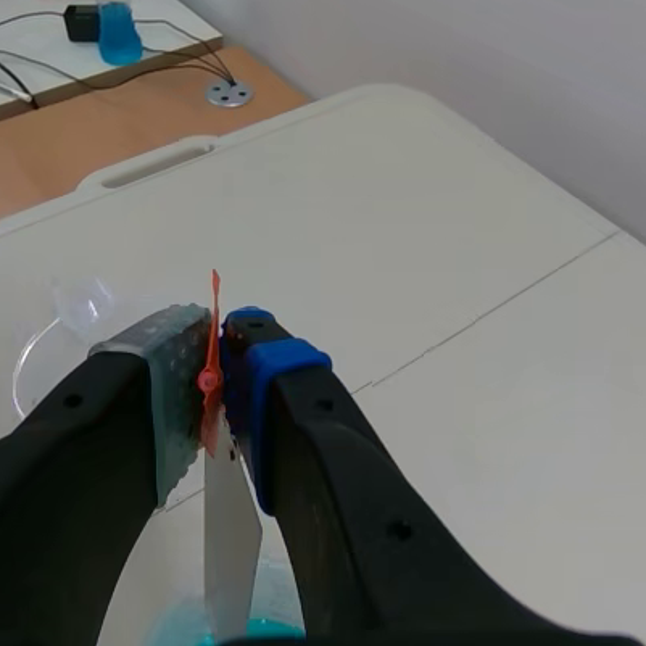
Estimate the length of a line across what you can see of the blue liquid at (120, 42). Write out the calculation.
Actual span ~ 8.9 cm
Edge pixels: (120, 4), (120, 65)
Span in pixels = 65 - 4 = 61 px
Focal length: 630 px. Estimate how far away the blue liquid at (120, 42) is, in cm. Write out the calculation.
Distance from the camera = focal length * actual span / span in pixels = 630 * 8.9 / 61 = 91.9 cm
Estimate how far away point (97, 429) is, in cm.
8.5
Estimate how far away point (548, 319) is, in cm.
45.5
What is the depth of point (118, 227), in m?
0.487
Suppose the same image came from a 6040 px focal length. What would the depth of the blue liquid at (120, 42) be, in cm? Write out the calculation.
Distance from the camera = focal length * actual span / span in pixels = 6040 * 8.9 / 61 = 881.2 cm
